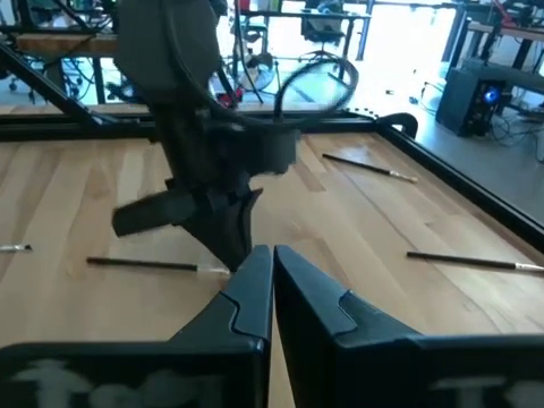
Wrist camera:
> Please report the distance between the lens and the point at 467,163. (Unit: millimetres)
About 2716 millimetres.
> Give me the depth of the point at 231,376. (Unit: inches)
About 1.4 inches.
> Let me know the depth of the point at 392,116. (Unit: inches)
About 27.0 inches.
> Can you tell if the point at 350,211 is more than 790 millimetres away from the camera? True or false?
False.
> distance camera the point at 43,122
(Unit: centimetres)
About 57.2 centimetres.
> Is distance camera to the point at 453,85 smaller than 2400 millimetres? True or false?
False.
